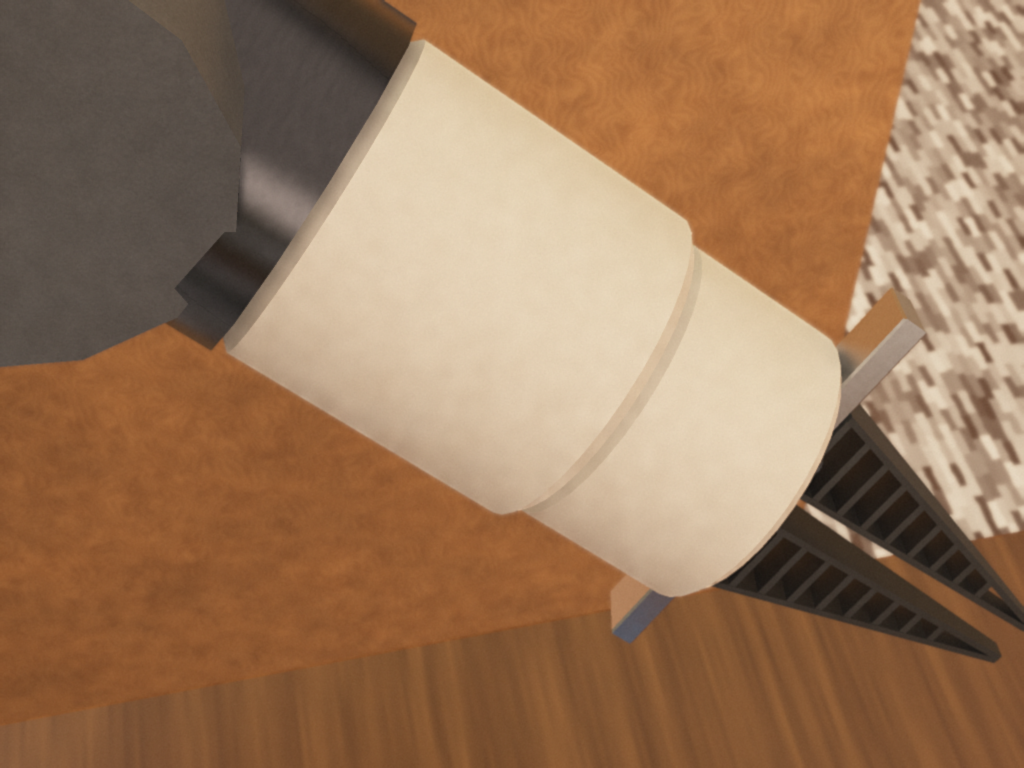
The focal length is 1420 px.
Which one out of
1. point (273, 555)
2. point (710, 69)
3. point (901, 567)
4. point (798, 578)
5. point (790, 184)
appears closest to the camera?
point (798, 578)

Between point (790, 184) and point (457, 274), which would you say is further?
point (790, 184)

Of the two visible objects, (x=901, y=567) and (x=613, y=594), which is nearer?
(x=613, y=594)

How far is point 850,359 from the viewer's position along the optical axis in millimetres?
290

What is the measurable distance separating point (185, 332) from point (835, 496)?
141 mm

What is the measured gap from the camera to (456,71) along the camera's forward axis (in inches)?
10.48

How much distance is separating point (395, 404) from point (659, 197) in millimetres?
525

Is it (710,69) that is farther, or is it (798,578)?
(710,69)

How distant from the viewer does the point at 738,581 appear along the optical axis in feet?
1.020

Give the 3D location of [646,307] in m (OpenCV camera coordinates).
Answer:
(0.025, -0.014, 0.262)

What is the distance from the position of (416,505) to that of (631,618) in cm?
63.0

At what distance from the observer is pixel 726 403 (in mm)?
269

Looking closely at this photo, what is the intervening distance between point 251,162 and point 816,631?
27.3cm

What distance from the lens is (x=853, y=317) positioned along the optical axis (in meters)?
1.626

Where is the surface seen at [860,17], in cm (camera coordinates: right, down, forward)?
(17.2, -18.0, 70.1)

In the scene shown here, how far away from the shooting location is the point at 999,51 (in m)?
1.926

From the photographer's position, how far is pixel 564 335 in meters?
0.257

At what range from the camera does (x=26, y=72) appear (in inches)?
8.47

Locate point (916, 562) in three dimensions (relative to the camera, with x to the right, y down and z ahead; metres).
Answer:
(0.088, 0.039, 0.310)

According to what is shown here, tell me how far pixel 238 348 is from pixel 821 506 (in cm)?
12.6

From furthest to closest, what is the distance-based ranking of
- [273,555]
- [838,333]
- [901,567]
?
[273,555]
[838,333]
[901,567]

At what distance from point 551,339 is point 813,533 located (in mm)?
91

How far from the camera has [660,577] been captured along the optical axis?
0.289m
